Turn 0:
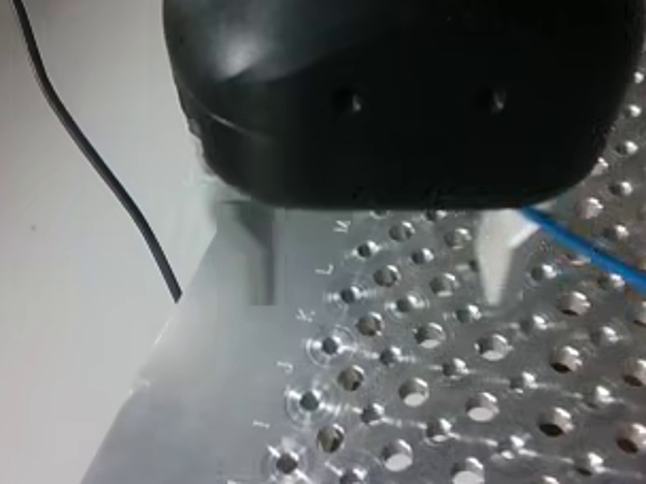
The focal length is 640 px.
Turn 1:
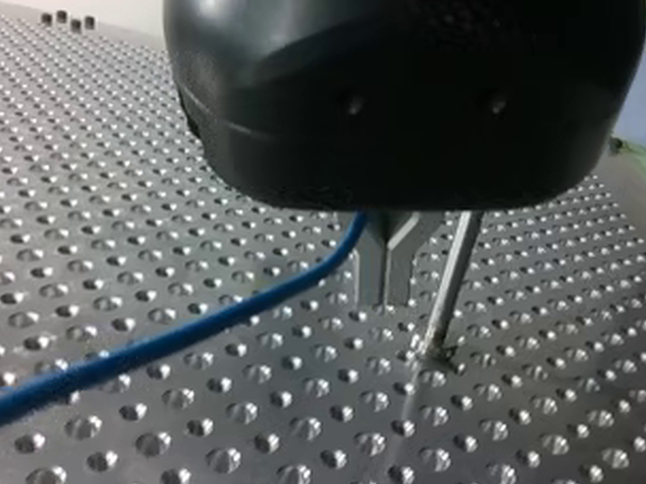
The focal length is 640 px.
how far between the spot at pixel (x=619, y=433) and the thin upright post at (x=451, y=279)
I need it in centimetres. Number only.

7.8

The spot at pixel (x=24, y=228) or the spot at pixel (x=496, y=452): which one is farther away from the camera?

spot at pixel (x=24, y=228)

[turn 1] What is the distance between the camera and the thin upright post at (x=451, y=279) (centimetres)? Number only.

23.0

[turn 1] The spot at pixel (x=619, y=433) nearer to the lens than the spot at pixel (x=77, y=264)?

Yes.

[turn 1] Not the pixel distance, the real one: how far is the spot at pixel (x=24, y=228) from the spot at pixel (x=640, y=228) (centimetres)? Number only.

36.0

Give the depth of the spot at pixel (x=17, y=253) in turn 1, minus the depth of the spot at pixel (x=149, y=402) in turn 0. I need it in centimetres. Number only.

4.5

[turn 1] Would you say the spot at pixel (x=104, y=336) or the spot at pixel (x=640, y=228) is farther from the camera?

spot at pixel (x=640, y=228)

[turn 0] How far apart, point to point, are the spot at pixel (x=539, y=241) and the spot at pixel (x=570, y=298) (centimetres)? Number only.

2.4

